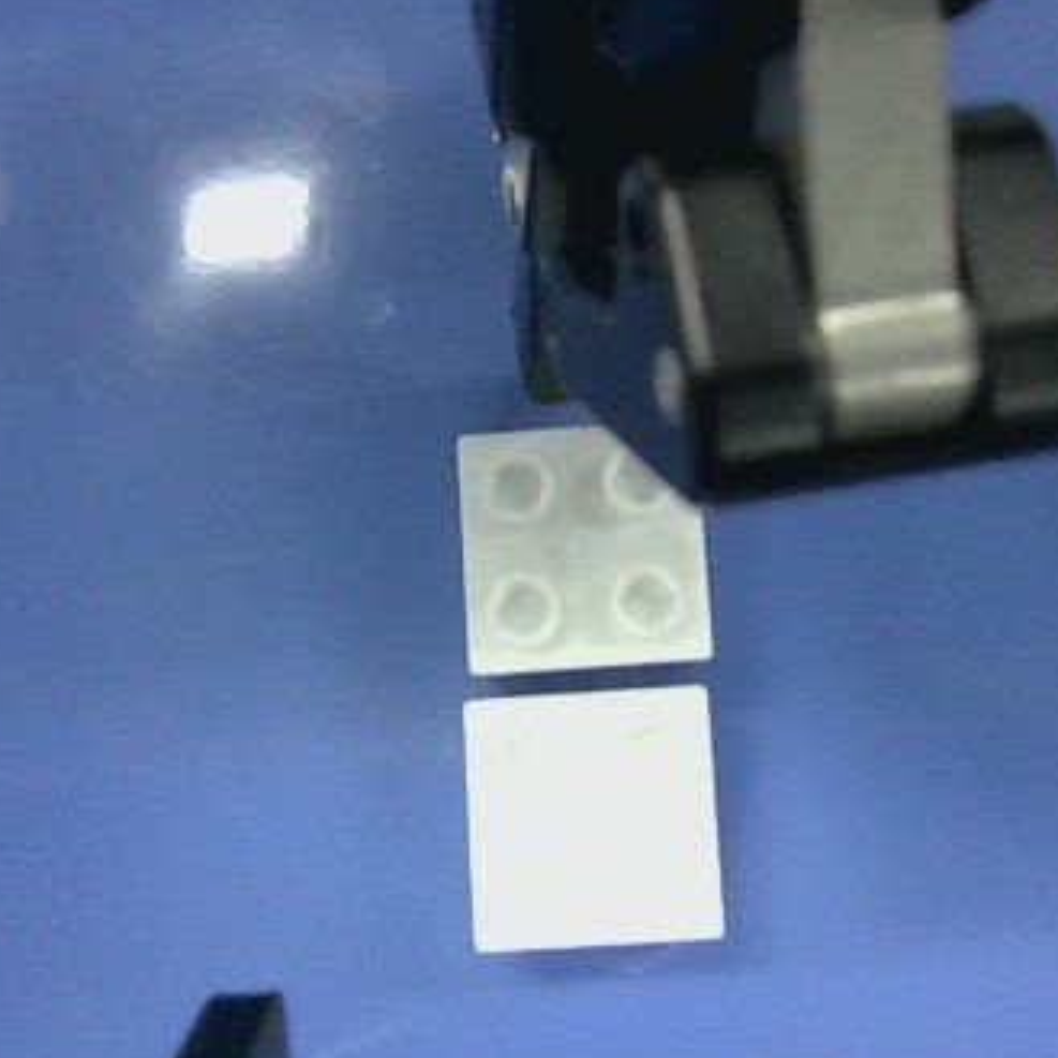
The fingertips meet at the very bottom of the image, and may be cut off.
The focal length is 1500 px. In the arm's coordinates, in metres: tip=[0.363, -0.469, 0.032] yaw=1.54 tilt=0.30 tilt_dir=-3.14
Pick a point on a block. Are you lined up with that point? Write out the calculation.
Block: pixel (593, 789)
Spot straight below the gripper: (715, 963)
Offset right in the image ≈ -0.016 m
Offset up in the image ≈ 0.024 m
Image right, in the arm's axes = (cos(yaw), sin(yaw)) = (cos(1.54), sin(1.54)) = (0.031, 1.000)
Image up, in the arm's axes = (-sin(yaw), cos(yaw)) = (-1.000, 0.031)
Move = offset right * image right + offset up * image up = -0.016 * (0.031, 1.000) + 0.024 * (-1.000, 0.031) = (-0.024, -0.015) m
Goal = tip + move = (0.363, -0.469) + (-0.024, -0.015) = (0.339, -0.484) m
Length of the move = sqrt((-0.024)^2 + (-0.015)^2) = 0.028 m
Lined up (within 0.02 m)? 0.028 >= 0.02, so no
